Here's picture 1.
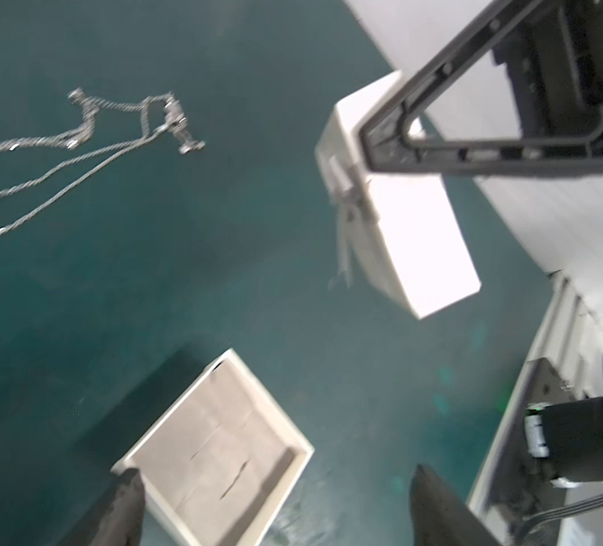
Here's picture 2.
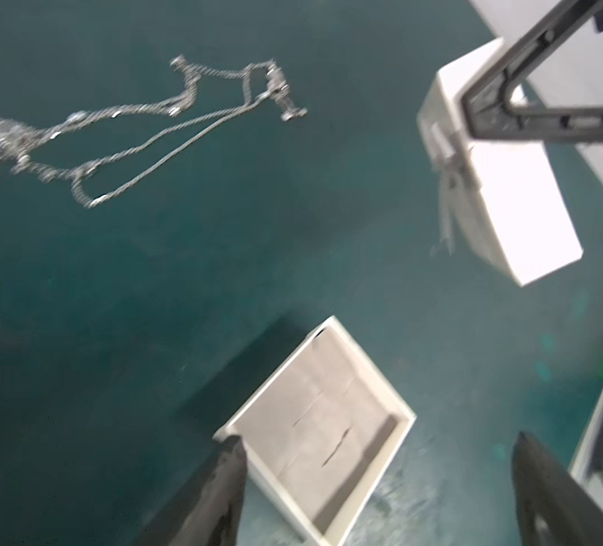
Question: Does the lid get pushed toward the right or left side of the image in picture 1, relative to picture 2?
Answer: Left

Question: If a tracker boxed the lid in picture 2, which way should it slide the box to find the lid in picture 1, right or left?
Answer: Left

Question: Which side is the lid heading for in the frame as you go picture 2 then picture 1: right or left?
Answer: Left

